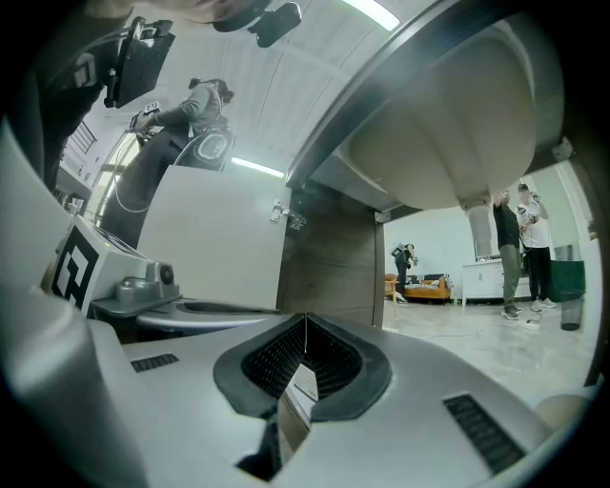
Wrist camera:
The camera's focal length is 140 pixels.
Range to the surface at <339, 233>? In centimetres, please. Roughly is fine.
50 centimetres.
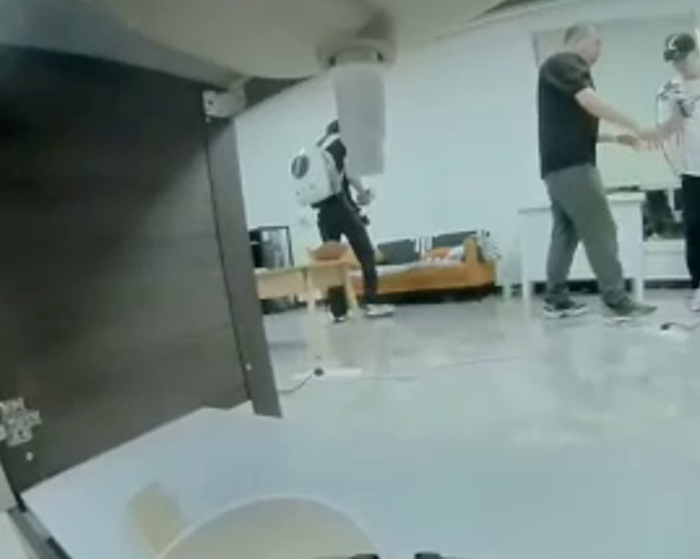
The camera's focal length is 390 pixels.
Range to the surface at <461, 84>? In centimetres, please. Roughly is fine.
377 centimetres.
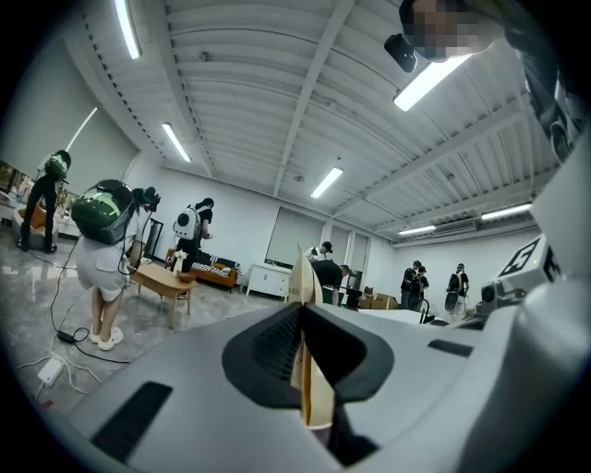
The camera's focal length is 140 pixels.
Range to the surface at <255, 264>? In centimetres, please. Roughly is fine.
311 centimetres.
